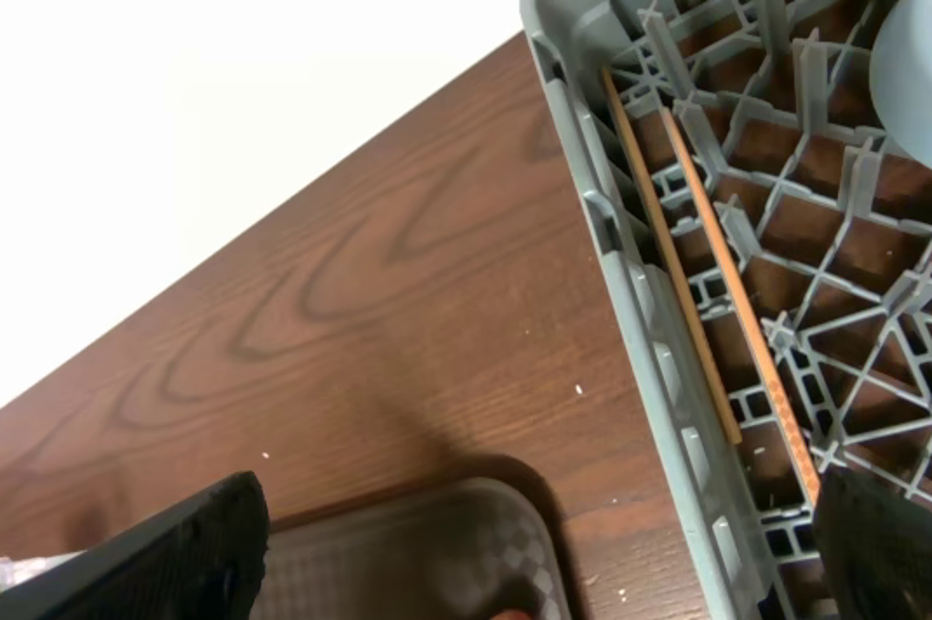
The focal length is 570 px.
Determine if the end effector, advanced 40 centimetres along its pointing direction, would still be short of the thin wooden stick seen at (720,401). Return a boolean.
false

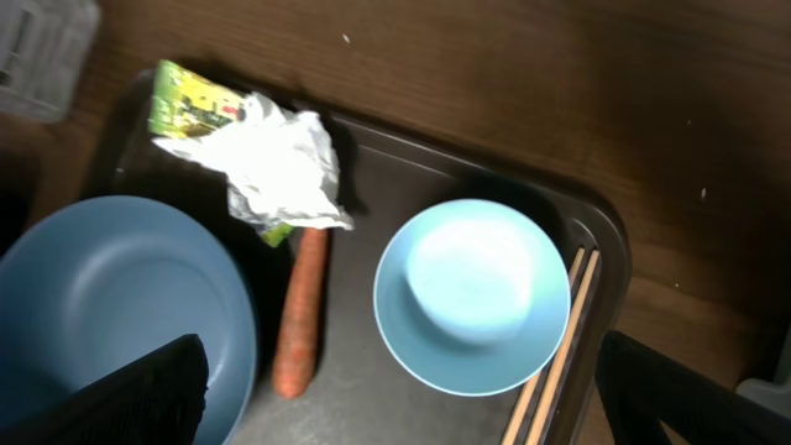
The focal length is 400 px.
Determine if the end effector, advanced 20 centimetres along its pointing direction, would still be short of the black tray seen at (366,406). Return a boolean.
false

